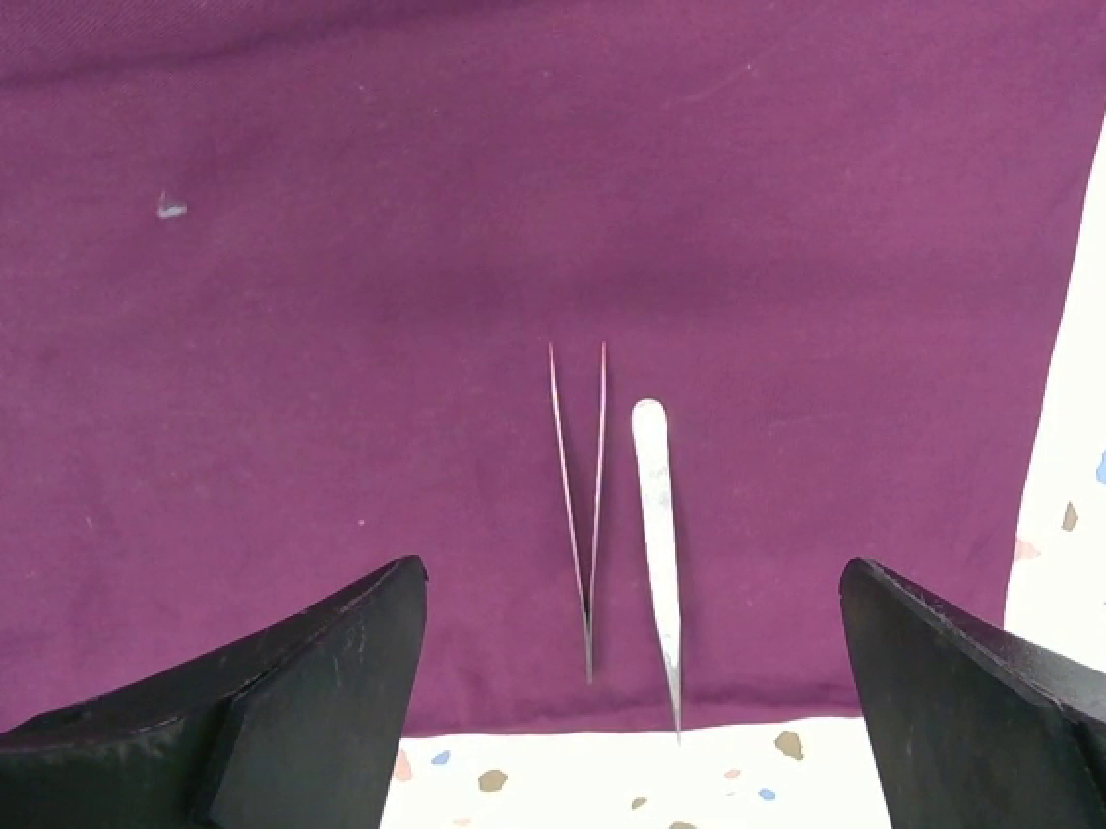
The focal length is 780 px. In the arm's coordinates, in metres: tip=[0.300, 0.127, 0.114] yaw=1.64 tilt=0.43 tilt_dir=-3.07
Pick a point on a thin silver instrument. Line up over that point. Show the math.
Thin silver instrument: pixel (648, 412)
Going straight down, the gripper lands at: (637, 399)
Offset right in the picture ≈ 0.004 m
Offset up in the picture ≈ -0.005 m
Picture right, in the arm's axes = (cos(yaw), sin(yaw)) = (cos(1.64), sin(1.64)) = (-0.069, 0.998)
Picture up, in the arm's axes = (-sin(yaw), cos(yaw)) = (-0.998, -0.069)
Move = offset right × picture right + offset up × picture up = 0.004 × (-0.069, 0.998) + (-0.005) × (-0.998, -0.069) = (0.005, 0.004) m
Goal = tip + move = (0.300, 0.127) + (0.005, 0.004) = (0.305, 0.131) m
Distance to move = √(0.005² + 0.004²) = 0.006 m
Lined up to begin with (within 0.02 m)? 0.006 < 0.02, so yes
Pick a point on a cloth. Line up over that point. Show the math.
Cloth: pixel (302, 231)
Going straight down, the gripper lands at: (637, 399)
Offset right in the picture ≈ -0.094 m
Offset up in the picture ≈ 0.052 m
Picture right, in the arm's axes = (cos(yaw), sin(yaw)) = (cos(1.64), sin(1.64)) = (-0.069, 0.998)
Picture up, in the arm's axes = (-sin(yaw), cos(yaw)) = (-0.998, -0.069)
Move = offset right × picture right + offset up × picture up = -0.094 × (-0.069, 0.998) + 0.052 × (-0.998, -0.069) = (-0.045, -0.097) m
Goal = tip + move = (0.300, 0.127) + (-0.045, -0.097) = (0.255, 0.030) m
Distance to move = √((-0.045)² + (-0.097)²) = 0.107 m
Lined up to begin with (within 0.02 m)? 0.107 ≥ 0.02, so no
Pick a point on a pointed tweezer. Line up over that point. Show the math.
Pointed tweezer: pixel (587, 585)
Going straight down, the gripper lands at: (637, 399)
Offset right in the picture ≈ -0.018 m
Offset up in the picture ≈ -0.071 m
Picture right, in the arm's axes = (cos(yaw), sin(yaw)) = (cos(1.64), sin(1.64)) = (-0.069, 0.998)
Picture up, in the arm's axes = (-sin(yaw), cos(yaw)) = (-0.998, -0.069)
Move = offset right × picture right + offset up × picture up = -0.018 × (-0.069, 0.998) + (-0.071) × (-0.998, -0.069) = (0.072, -0.013) m
Goal = tip + move = (0.300, 0.127) + (0.072, -0.013) = (0.372, 0.114) m
Distance to move = √(0.072² + (-0.013)²) = 0.073 m
Lined up to begin with (within 0.02 m)? 0.073 ≥ 0.02, so no
